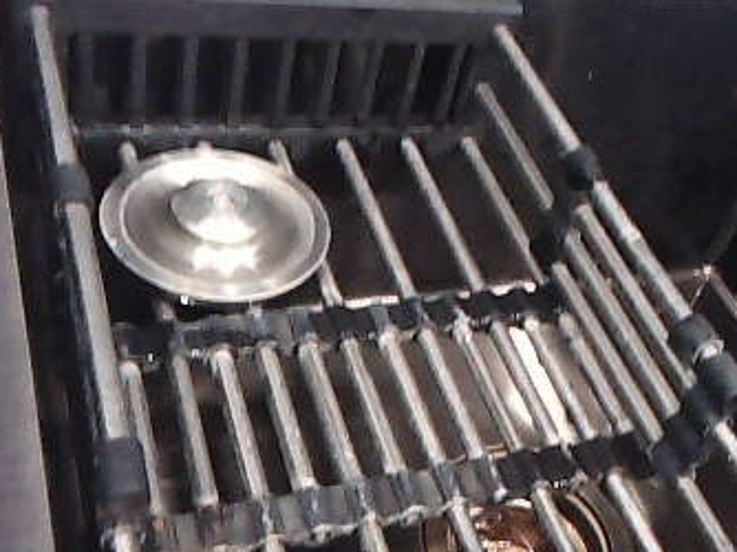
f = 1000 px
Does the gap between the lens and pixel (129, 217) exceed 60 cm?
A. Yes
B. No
B. No
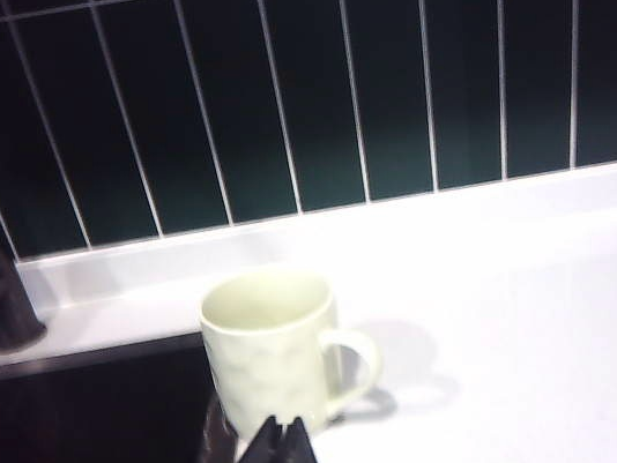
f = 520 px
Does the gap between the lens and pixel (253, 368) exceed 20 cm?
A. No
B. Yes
B. Yes
